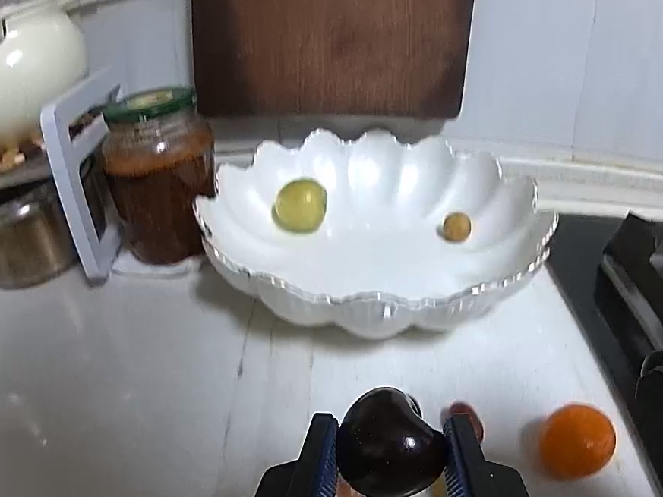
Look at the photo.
* **the green fruit at x=301, y=204 - width:** 4.7 centimetres
* **the scalloped white bowl at x=377, y=273 depth from viewpoint:** 37.9 centimetres
* **depth at the green fruit at x=301, y=204:** 39.4 centimetres
